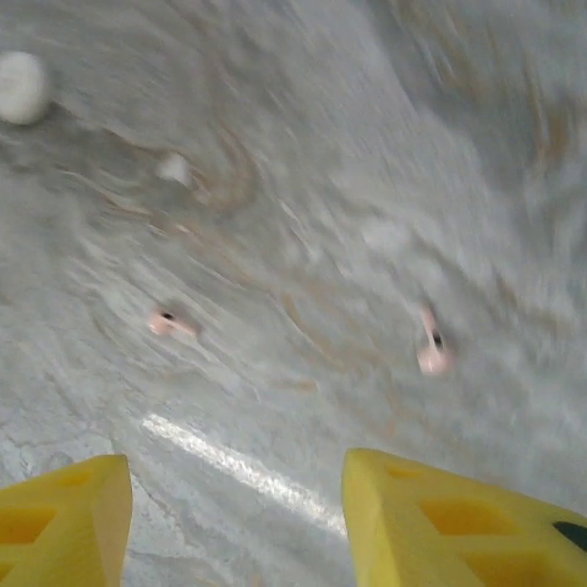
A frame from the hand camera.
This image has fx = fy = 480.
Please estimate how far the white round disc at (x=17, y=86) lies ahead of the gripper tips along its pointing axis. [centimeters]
~28.9 cm.
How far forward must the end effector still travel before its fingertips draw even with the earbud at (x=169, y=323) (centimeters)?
~18.3 cm.
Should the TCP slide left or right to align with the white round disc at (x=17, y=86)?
Left.
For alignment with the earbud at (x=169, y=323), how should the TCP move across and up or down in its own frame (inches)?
Left 1.5 in / down 2.6 in.
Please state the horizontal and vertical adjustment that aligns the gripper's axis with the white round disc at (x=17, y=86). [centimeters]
Left 14.8 cm / up 6.2 cm.
